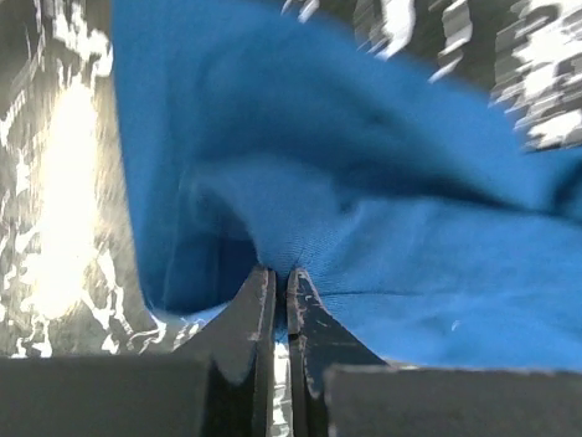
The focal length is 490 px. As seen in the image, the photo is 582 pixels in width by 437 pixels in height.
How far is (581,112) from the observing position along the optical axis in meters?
0.31

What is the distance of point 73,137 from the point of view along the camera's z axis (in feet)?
0.83

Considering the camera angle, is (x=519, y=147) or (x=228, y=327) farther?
(x=519, y=147)

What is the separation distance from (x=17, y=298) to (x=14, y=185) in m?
0.07

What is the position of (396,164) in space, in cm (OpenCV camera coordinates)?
(5.8, -3.0, 26.7)

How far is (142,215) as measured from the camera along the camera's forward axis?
26.3cm

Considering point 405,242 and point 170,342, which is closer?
point 405,242

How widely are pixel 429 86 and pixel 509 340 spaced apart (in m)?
0.17

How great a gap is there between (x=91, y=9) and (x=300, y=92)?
0.11 meters

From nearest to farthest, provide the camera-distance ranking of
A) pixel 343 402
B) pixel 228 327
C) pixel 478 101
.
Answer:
pixel 343 402
pixel 228 327
pixel 478 101

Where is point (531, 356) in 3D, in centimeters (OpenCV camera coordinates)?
(15.5, 8.9, 30.9)

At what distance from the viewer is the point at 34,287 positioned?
0.27 m

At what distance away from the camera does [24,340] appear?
28.3cm

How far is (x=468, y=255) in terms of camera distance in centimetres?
27.5

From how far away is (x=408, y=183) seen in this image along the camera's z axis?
269 mm

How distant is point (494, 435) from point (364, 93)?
0.24 metres

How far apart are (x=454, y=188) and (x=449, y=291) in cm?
5.9

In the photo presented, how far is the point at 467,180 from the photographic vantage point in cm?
27.4

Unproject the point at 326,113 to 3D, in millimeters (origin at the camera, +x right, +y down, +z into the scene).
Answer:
(19, -56, 258)

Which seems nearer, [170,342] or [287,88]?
[287,88]

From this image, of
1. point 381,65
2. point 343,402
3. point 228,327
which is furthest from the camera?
point 381,65

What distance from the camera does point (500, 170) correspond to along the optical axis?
0.915ft
